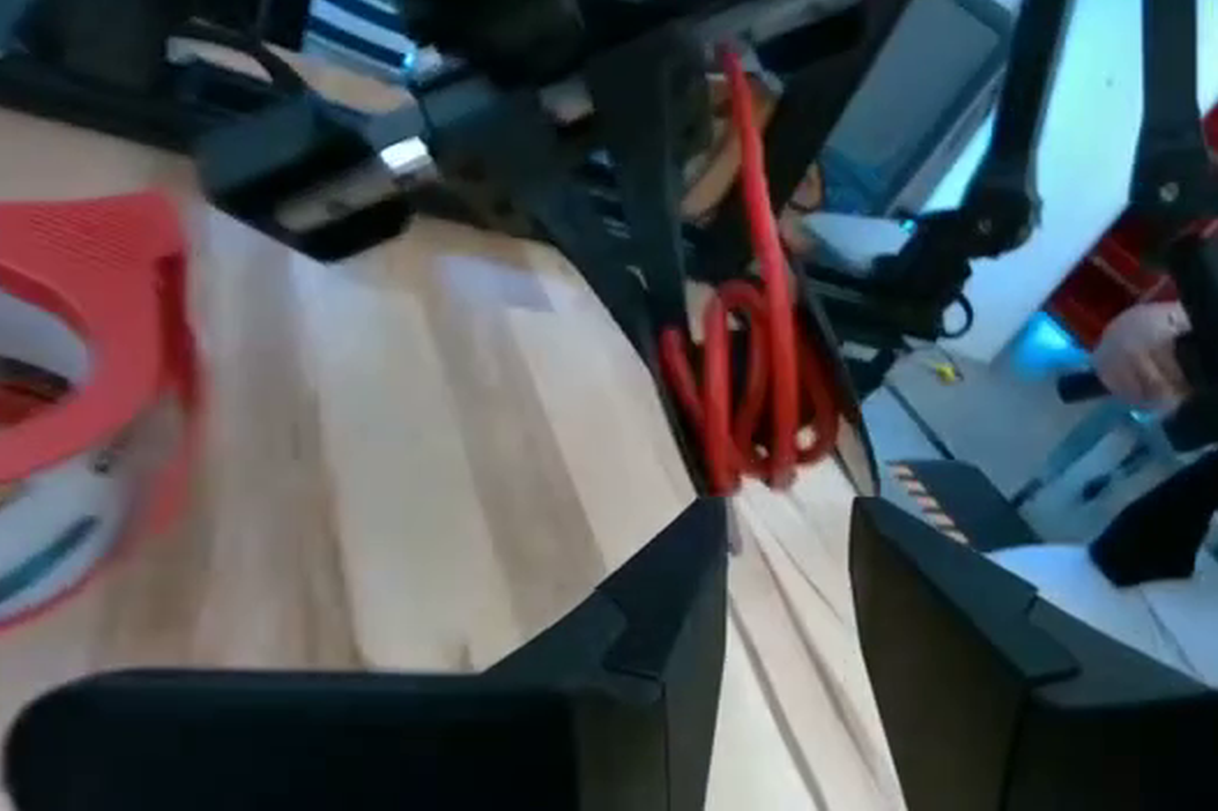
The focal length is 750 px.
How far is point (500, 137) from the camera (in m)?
0.179
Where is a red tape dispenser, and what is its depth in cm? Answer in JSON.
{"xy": [31, 541], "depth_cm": 16.4}
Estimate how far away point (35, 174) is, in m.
0.296
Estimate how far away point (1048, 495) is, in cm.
259.3
